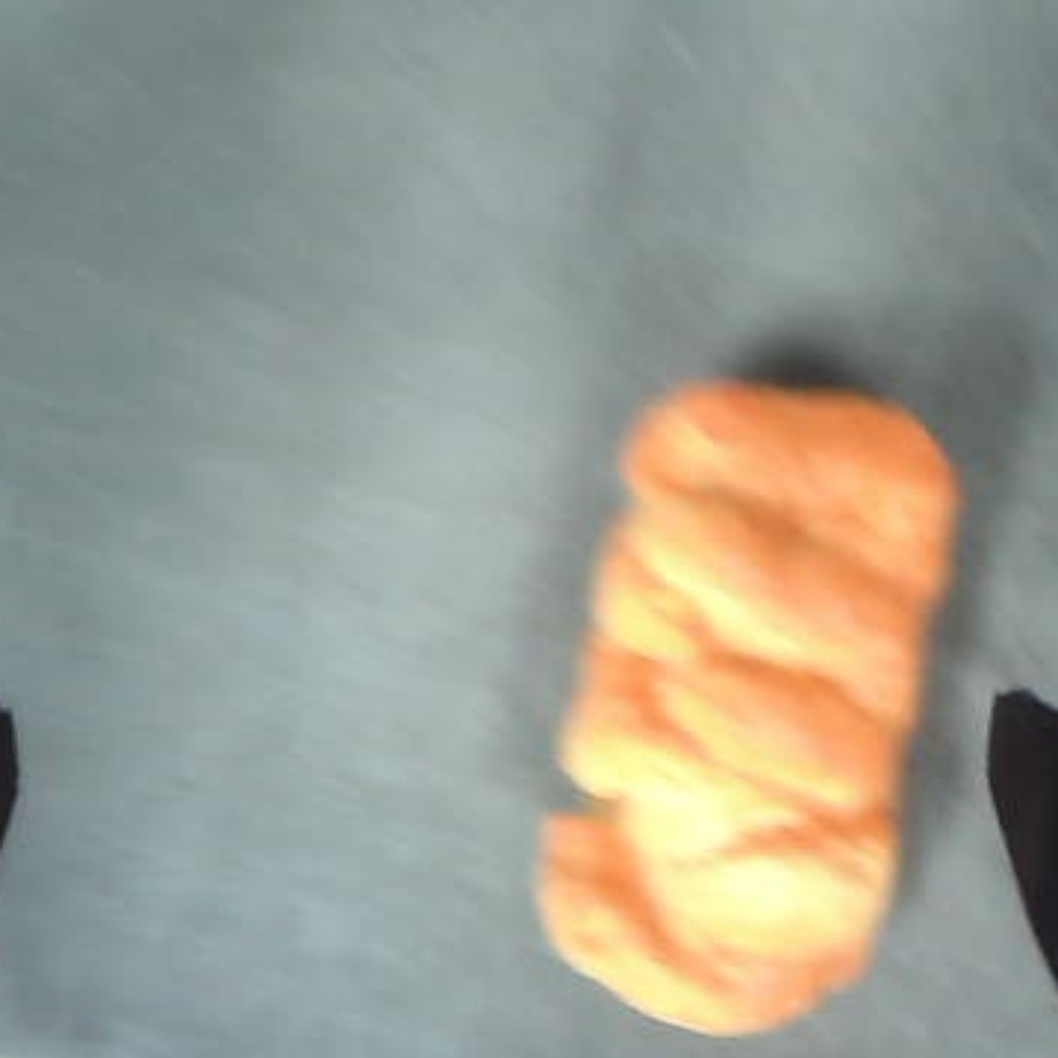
* **width (the bread):** 6 centimeters
* **approx. length of the bread:** 11 centimeters
* **depth to the bread:** 22 centimeters
